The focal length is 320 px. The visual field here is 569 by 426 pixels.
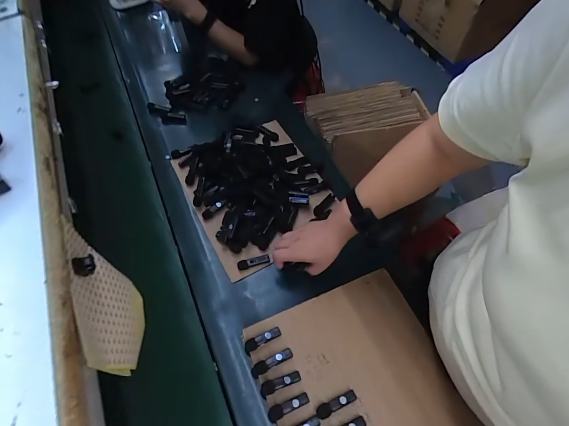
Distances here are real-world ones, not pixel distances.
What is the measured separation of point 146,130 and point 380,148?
0.613m

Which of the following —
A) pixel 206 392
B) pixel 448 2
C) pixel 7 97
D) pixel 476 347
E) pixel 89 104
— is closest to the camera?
pixel 7 97

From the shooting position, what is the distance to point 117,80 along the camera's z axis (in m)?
0.927

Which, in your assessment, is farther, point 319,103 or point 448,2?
point 448,2

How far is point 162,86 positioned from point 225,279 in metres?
0.599

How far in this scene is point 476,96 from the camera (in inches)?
10.44

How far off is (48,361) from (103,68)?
0.987 m

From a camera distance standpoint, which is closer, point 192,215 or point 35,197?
point 35,197

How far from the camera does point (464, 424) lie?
49.4 cm

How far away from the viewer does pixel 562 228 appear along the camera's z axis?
0.205m

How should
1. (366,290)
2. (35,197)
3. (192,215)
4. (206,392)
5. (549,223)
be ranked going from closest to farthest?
(35,197) → (549,223) → (206,392) → (366,290) → (192,215)

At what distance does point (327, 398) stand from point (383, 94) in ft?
2.732

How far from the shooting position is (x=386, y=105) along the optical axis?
95.6cm

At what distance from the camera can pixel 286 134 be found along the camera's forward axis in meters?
0.831

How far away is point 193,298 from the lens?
61.5 centimetres

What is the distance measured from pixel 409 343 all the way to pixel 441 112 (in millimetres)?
414

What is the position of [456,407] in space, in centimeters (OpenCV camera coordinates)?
(26.7, 30.3, 50.4)

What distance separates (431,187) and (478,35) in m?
1.452

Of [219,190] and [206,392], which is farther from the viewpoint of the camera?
[219,190]

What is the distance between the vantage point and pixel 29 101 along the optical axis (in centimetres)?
23.4

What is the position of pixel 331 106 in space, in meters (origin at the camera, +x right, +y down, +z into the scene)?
(0.138, -0.317, 0.954)

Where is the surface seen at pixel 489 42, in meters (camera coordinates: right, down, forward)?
(0.962, -0.802, 1.516)

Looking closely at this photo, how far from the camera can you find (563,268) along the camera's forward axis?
0.684 feet
